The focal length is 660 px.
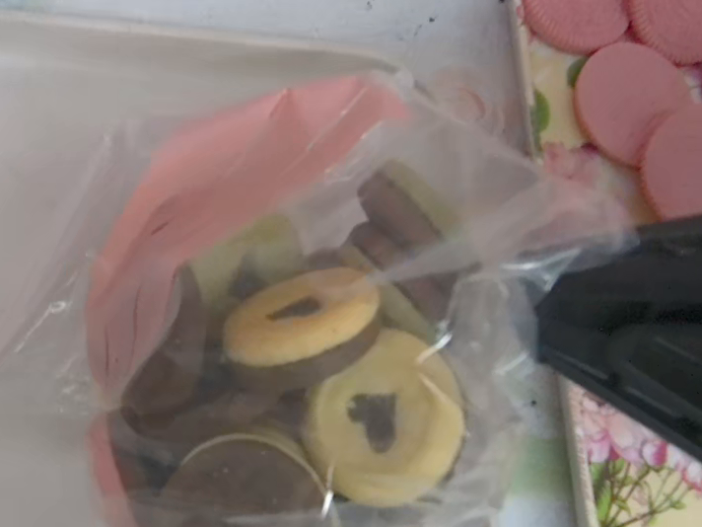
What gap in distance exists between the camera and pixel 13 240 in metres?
0.178

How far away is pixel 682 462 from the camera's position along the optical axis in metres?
0.223

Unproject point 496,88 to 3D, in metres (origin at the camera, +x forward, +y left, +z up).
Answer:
(0.245, -0.048, 0.056)

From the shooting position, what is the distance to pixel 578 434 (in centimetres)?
20.7

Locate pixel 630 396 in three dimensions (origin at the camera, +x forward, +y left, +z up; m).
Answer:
(0.133, -0.051, -0.024)

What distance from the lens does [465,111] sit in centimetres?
23.8

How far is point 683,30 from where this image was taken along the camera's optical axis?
0.260 meters

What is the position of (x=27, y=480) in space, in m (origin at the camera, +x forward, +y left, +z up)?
(0.162, 0.086, -0.054)

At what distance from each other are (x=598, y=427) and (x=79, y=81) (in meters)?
0.189

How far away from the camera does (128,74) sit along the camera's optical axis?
0.202 m

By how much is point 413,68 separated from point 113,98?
0.332 feet

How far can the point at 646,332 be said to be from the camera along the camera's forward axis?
12.3cm

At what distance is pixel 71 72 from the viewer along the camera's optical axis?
0.643ft

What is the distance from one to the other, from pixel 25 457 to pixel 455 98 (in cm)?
17.4

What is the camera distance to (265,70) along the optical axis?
216 millimetres
